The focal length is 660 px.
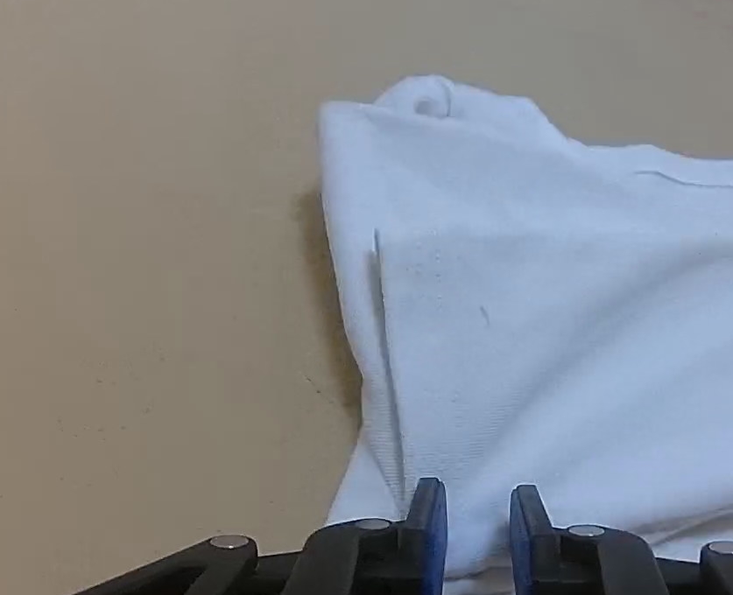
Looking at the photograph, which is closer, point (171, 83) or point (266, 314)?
point (266, 314)

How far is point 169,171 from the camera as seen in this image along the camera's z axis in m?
0.268

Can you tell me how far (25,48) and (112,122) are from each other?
0.469ft

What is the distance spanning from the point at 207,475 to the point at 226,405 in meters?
0.024

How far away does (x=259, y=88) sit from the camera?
0.324 m

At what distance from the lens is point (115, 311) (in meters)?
0.210

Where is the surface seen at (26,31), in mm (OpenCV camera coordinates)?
(-242, -185, 383)

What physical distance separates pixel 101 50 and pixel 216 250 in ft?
0.697

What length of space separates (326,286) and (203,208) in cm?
6.7

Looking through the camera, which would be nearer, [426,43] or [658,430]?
[658,430]

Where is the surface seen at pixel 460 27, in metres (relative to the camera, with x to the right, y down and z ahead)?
(0.057, -0.182, 0.409)

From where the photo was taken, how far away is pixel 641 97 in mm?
366

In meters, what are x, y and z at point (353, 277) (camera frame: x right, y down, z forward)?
(-0.004, -0.006, 0.199)

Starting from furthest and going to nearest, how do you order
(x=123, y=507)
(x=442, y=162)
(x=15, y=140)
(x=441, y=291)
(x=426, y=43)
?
(x=426, y=43) > (x=15, y=140) > (x=442, y=162) > (x=441, y=291) > (x=123, y=507)

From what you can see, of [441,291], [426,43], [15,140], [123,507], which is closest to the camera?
[123,507]

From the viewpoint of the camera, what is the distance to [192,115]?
0.302 m

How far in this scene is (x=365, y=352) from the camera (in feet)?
0.606

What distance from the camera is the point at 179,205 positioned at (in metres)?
0.252

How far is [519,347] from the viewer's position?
0.598 feet

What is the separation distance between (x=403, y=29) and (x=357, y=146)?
206 mm

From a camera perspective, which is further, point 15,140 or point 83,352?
point 15,140

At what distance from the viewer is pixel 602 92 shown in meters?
0.364

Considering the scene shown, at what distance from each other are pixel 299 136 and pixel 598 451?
0.196 m
